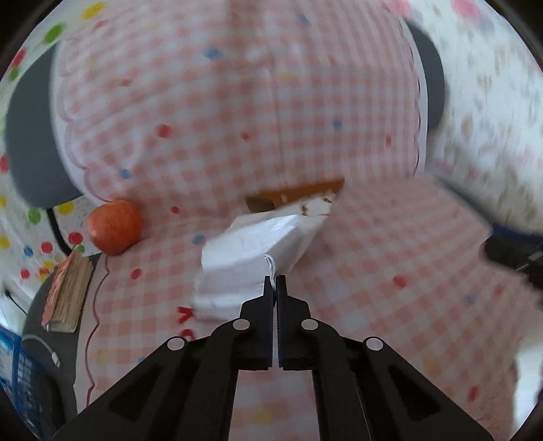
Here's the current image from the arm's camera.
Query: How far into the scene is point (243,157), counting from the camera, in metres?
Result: 0.245 m
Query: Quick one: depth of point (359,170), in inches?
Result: 12.2 in
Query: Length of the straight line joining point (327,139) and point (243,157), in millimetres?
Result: 120 mm
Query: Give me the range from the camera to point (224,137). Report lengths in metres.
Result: 0.218 m
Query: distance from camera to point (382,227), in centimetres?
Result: 22.8 cm
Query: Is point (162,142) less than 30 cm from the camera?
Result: yes
